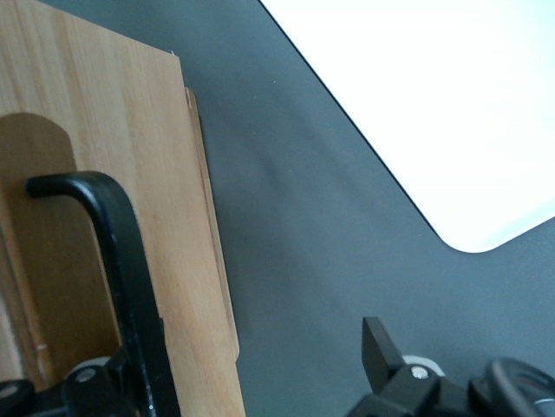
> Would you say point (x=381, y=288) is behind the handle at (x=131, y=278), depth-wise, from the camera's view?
Yes
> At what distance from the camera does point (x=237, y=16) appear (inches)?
It's 14 inches away.
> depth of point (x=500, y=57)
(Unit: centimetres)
Estimated at 29 centimetres.
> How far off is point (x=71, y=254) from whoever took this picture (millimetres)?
That's 127 millimetres.
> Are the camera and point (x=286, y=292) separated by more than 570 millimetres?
No
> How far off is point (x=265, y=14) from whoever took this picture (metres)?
That's 0.34 metres.
